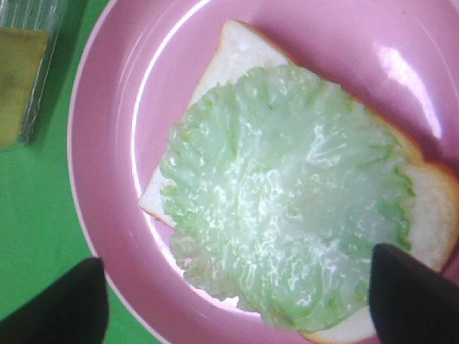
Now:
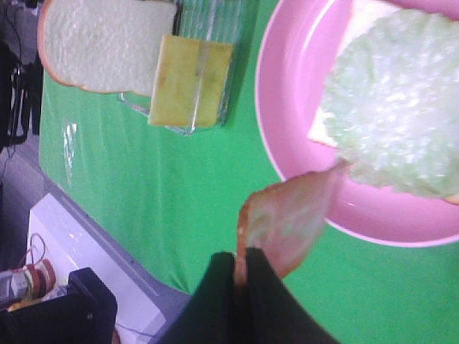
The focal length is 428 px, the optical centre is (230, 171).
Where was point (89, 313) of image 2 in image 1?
out of view
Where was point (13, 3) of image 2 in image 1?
out of view
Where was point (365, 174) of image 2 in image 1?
[205, 276]
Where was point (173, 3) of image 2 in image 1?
out of view
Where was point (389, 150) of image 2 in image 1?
[241, 253]
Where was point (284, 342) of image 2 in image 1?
on the gripper
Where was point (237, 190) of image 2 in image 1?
[43, 237]
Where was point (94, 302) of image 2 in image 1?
out of view
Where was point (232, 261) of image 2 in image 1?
on the gripper
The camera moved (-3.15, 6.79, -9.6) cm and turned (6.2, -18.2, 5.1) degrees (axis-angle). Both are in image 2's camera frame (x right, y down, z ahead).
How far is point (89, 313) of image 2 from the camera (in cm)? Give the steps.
In image 1: out of view, so can't triangulate
Estimated depth ≈ 56.5 cm
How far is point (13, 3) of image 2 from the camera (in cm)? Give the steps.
In image 1: out of view, so can't triangulate
Estimated depth ≈ 243.2 cm
